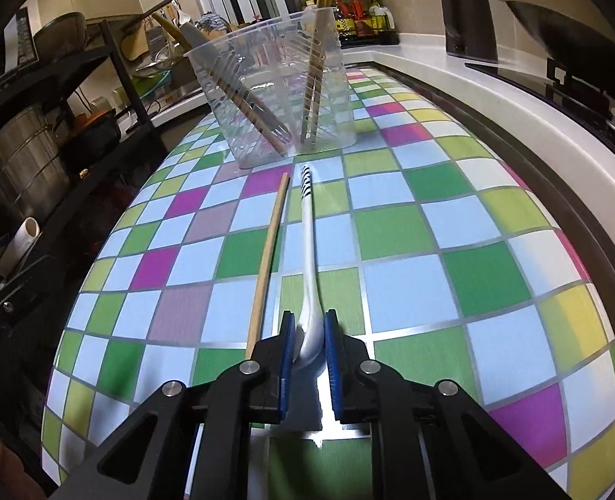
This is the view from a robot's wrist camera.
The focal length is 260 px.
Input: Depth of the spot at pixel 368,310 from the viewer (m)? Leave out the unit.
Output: 0.131
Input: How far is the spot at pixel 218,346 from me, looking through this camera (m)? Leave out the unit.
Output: 0.136
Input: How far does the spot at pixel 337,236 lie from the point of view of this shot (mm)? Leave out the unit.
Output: 172
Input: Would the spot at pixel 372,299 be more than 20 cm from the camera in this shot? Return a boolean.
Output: False
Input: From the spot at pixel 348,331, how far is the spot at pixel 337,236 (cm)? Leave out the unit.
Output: 6.9
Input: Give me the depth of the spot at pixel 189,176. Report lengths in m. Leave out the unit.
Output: 0.310
